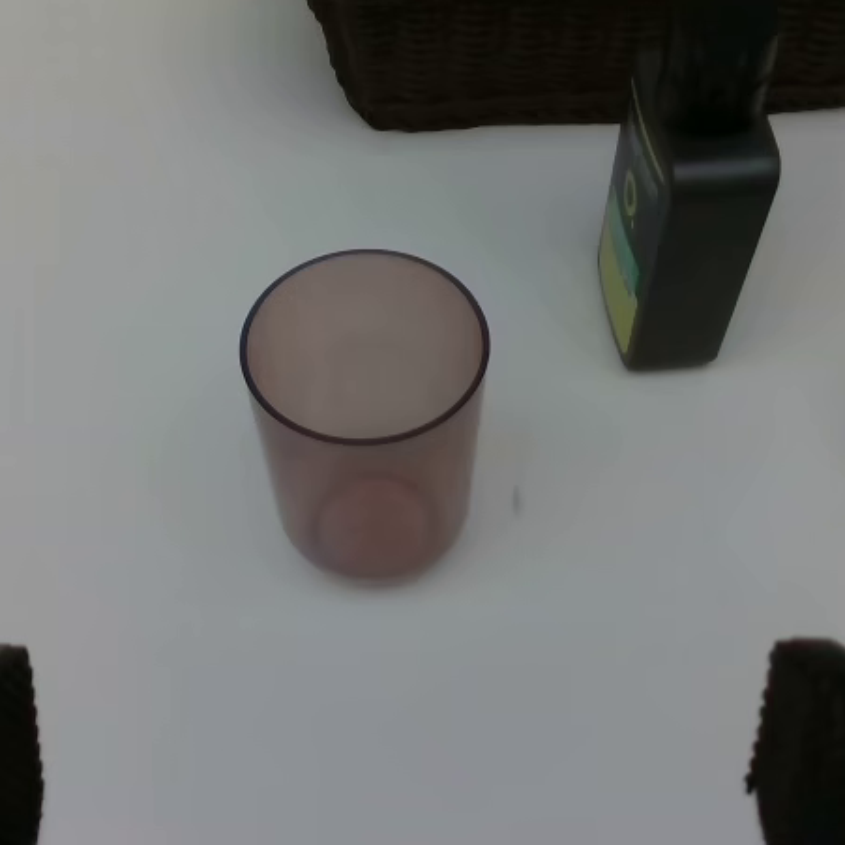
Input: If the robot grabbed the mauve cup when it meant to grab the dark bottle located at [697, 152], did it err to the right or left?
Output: Left
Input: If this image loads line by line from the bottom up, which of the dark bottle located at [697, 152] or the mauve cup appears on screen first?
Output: The mauve cup
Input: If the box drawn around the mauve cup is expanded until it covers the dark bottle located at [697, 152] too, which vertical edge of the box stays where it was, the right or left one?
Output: Left
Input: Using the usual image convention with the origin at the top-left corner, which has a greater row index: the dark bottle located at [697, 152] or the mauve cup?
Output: The mauve cup
